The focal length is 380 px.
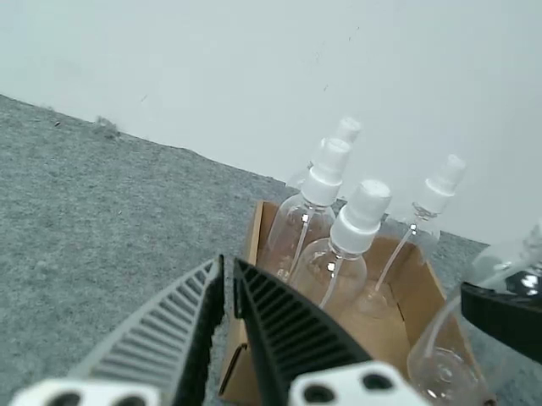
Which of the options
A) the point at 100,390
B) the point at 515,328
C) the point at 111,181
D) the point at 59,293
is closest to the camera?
the point at 100,390

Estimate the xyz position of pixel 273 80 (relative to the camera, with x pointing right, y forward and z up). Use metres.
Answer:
(0.004, 0.437, 0.146)

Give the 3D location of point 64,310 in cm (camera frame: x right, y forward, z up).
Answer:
(-12.2, 22.8, -6.1)

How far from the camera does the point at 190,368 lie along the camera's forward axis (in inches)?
3.44

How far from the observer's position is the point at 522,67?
0.39 metres

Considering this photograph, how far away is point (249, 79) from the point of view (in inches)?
17.40

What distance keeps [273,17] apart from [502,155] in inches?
11.81

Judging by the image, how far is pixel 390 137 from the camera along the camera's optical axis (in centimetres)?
45.0

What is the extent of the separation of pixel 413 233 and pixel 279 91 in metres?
0.23

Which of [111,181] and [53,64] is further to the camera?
[53,64]

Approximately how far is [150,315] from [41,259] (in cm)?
19.1

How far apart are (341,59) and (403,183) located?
0.17 metres

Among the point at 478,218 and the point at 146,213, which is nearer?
the point at 146,213

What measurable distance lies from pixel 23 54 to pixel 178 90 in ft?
0.65

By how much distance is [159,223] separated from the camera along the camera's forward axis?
309 millimetres

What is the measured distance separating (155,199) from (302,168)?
214 millimetres

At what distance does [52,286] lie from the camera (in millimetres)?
239

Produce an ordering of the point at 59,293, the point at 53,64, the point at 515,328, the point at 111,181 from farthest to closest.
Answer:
the point at 53,64
the point at 111,181
the point at 59,293
the point at 515,328

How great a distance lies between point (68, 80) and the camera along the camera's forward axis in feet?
1.55

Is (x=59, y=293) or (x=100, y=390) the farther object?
(x=59, y=293)

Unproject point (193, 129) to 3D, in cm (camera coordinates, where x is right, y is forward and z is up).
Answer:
(-9.6, 48.2, 9.9)

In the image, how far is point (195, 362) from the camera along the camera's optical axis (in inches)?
3.56

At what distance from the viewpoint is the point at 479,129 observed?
0.43m
